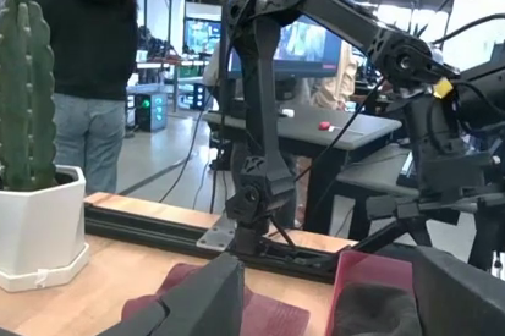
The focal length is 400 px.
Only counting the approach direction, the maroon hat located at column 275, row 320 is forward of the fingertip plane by 287 millimetres.
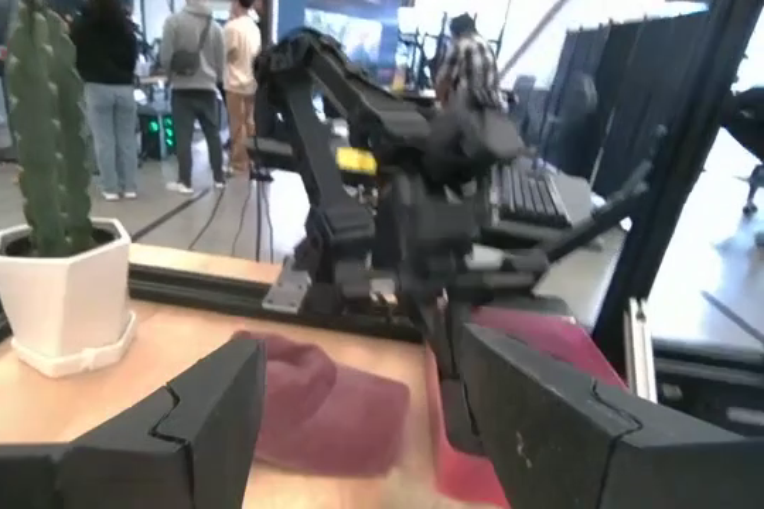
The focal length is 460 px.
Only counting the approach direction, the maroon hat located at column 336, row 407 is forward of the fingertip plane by 260 millimetres.
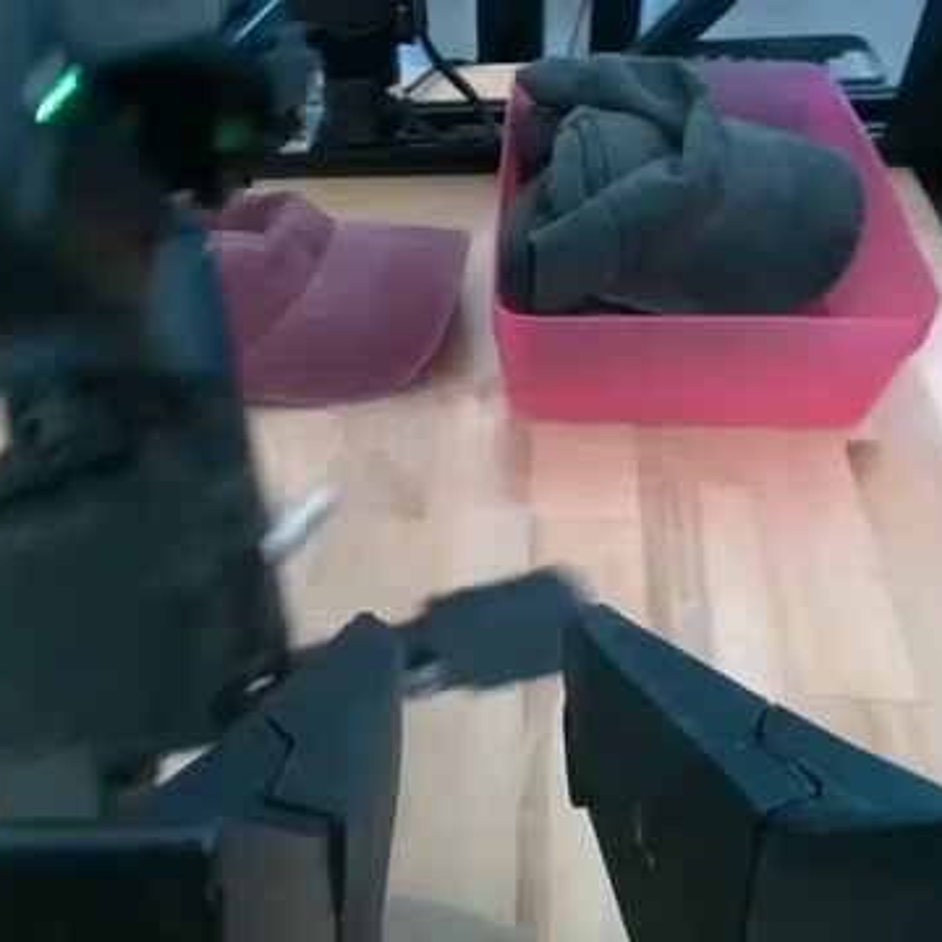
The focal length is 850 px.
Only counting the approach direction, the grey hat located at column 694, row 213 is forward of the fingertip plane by 312 millimetres.
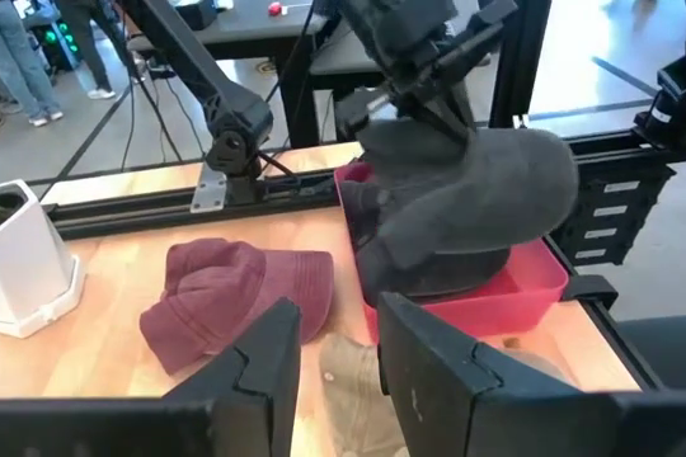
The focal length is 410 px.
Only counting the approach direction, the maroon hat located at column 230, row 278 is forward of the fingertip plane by 304 millimetres.
